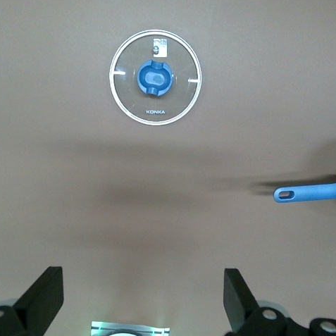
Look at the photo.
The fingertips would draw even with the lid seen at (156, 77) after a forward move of 32.0 centimetres.
